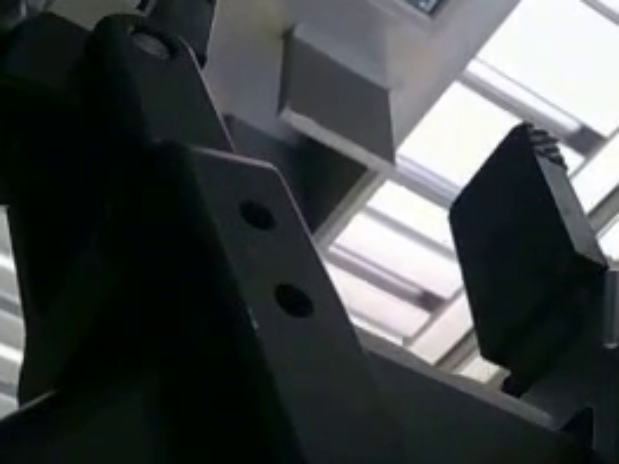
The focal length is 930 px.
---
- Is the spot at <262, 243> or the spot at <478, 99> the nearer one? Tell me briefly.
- The spot at <262, 243> is nearer.
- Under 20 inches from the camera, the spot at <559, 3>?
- yes
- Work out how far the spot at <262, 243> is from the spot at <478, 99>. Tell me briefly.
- 7.9 inches or so.
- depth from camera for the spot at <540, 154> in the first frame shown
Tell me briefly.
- It's about 5.8 inches away.
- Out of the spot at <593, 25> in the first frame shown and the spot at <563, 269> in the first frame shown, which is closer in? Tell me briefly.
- The spot at <563, 269> in the first frame shown is closer to the camera.
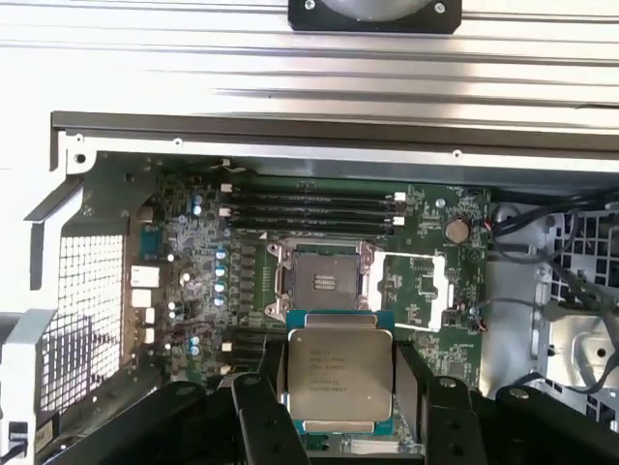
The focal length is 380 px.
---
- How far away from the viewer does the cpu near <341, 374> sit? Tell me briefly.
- That's 6.2 inches.
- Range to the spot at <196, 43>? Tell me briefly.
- About 14.2 inches from the camera.
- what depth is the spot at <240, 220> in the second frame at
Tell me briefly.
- It's 13.3 inches away.
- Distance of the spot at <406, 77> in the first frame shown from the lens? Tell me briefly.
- That's 10.2 inches.
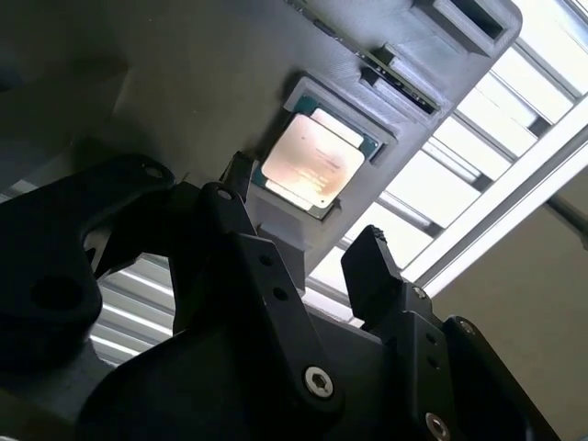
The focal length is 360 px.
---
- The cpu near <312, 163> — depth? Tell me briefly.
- Its depth is about 7.2 inches.
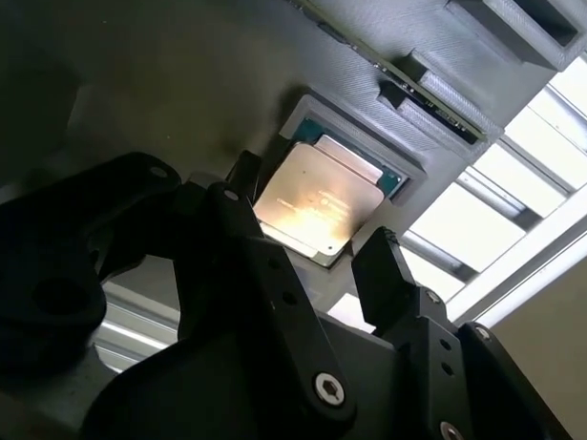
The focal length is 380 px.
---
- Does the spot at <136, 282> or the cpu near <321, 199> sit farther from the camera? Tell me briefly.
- The spot at <136, 282> is farther.
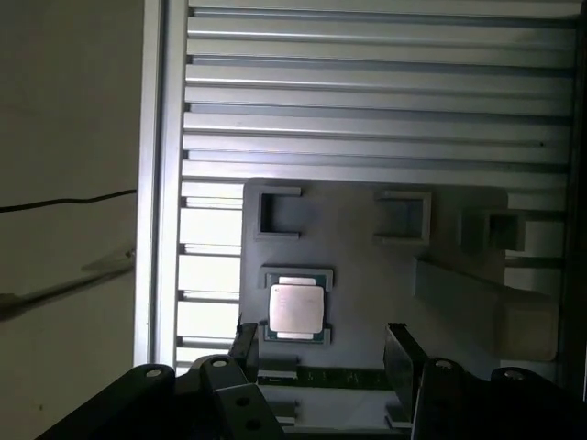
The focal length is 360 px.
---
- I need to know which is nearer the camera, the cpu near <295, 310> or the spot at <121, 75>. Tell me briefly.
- The cpu near <295, 310> sits closer.
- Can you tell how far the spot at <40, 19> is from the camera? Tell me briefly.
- 44.2 inches, roughly.
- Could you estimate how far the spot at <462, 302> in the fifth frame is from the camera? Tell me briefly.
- Maybe 7.9 inches.
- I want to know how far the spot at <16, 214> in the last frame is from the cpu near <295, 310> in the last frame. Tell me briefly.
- Approximately 48.6 inches.
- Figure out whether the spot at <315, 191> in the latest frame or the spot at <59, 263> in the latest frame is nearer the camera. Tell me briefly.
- Going with the spot at <315, 191> in the latest frame.
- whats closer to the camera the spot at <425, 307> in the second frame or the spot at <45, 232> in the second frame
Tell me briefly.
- That's the spot at <45, 232> in the second frame.
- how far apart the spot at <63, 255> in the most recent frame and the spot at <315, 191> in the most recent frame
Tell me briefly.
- Estimated: 44.5 inches.
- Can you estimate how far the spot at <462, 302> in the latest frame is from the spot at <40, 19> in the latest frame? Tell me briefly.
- My estimate is 57.0 inches.
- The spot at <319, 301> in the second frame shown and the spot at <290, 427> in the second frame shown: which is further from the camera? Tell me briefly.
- the spot at <319, 301> in the second frame shown
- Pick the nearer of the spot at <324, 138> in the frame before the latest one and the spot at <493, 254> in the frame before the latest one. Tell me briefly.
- the spot at <324, 138> in the frame before the latest one
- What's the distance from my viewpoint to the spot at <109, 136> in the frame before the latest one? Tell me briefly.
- Its depth is about 5.9 inches.
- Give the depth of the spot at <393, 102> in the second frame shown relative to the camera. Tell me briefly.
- Approximately 14.0 inches.
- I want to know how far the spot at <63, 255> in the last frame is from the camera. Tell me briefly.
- The camera is 44.7 inches from the spot at <63, 255> in the last frame.
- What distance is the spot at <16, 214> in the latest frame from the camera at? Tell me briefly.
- 44.8 inches from the camera.
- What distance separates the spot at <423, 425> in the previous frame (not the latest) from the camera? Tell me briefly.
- Maybe 2.6 inches.
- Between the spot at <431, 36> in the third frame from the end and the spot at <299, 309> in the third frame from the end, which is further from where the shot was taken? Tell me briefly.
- The spot at <431, 36> in the third frame from the end, I'd say.
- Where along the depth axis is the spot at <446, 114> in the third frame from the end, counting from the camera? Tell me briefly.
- About 7.2 inches from the camera.
